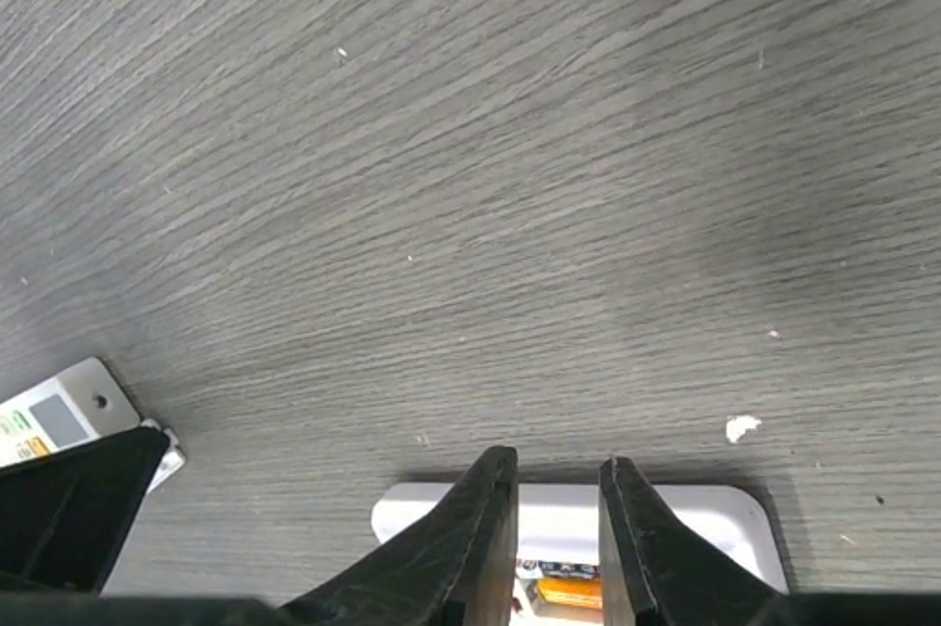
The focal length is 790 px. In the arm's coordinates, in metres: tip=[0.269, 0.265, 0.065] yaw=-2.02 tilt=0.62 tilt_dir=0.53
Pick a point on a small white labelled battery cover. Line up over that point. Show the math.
Small white labelled battery cover: at (74, 409)
Spot straight below the gripper: (672, 352)
Offset right in the image ~ -0.248 m
Offset up in the image ~ -0.086 m
Image right, in the arm's axes = (cos(yaw), sin(yaw)) = (cos(-2.02), sin(-2.02)) = (-0.434, -0.901)
Image up, in the arm's axes = (-sin(yaw), cos(yaw)) = (0.901, -0.434)
Move = offset right * image right + offset up * image up = -0.248 * (-0.434, -0.901) + (-0.086) * (0.901, -0.434) = (0.030, 0.261) m
Goal = tip + move = (0.269, 0.265) + (0.030, 0.261) = (0.299, 0.526) m
Distance to move = sqrt(0.030**2 + 0.261**2) = 0.263 m
Lined up before moving (within 0.02 m)? 0.263 >= 0.02, so no
